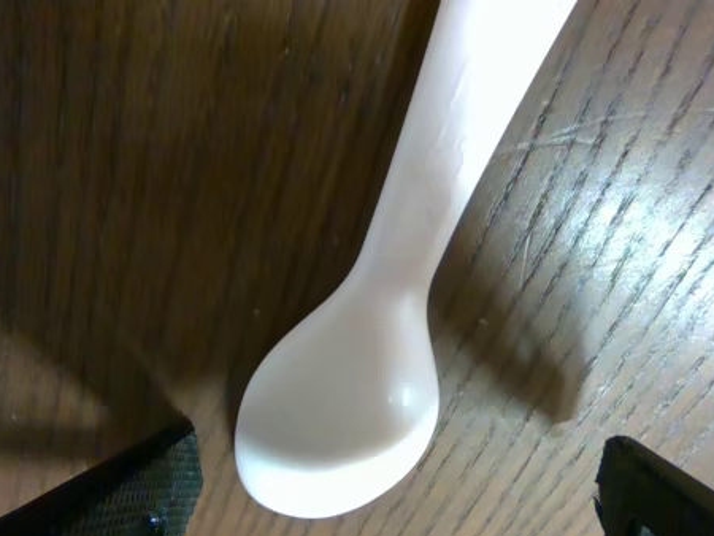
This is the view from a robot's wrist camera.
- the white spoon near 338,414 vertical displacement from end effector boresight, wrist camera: up by 1.4 cm
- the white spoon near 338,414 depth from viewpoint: 8.8 cm
